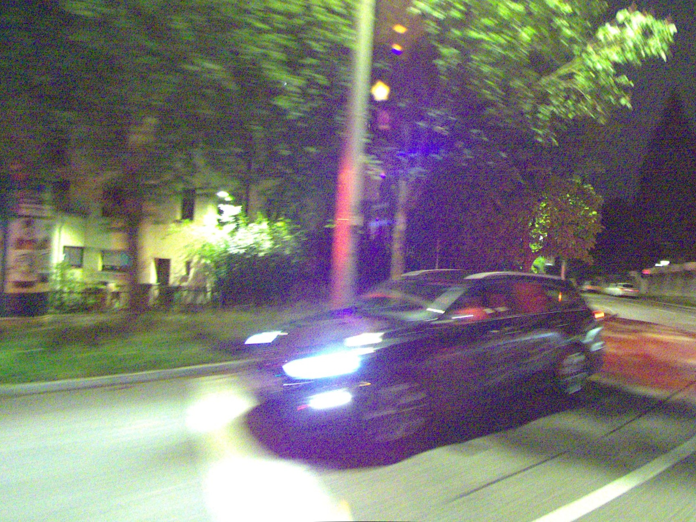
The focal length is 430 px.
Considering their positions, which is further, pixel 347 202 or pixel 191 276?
pixel 191 276

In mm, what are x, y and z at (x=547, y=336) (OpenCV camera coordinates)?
(2268, 828, 4739)

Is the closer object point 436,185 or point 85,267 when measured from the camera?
point 436,185

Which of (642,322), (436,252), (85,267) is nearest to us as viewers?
(642,322)

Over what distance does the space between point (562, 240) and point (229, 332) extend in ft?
38.7

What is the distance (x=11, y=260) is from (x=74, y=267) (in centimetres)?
768

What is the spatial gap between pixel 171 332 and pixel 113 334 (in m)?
1.08

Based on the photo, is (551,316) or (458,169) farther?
(458,169)

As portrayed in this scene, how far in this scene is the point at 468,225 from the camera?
14.0 m

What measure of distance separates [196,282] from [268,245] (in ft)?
12.9

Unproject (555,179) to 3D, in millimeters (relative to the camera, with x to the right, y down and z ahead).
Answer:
(7560, -2848, 15242)

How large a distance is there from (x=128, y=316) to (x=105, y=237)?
11.2m

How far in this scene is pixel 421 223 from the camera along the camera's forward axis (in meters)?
16.1

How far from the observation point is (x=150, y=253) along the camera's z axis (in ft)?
56.7

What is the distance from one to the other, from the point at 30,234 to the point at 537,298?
40.6 ft

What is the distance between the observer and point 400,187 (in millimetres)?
10743

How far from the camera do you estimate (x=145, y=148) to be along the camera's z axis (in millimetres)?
9974

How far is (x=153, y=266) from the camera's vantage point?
57.1ft

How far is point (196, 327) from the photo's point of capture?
24.6 feet

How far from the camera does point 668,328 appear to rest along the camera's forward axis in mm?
11495

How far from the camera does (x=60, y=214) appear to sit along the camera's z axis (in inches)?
695

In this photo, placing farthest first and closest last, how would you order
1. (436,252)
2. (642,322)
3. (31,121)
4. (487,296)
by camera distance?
(436,252) → (642,322) → (31,121) → (487,296)

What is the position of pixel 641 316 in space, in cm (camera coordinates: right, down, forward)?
(1053, 191, 1479)
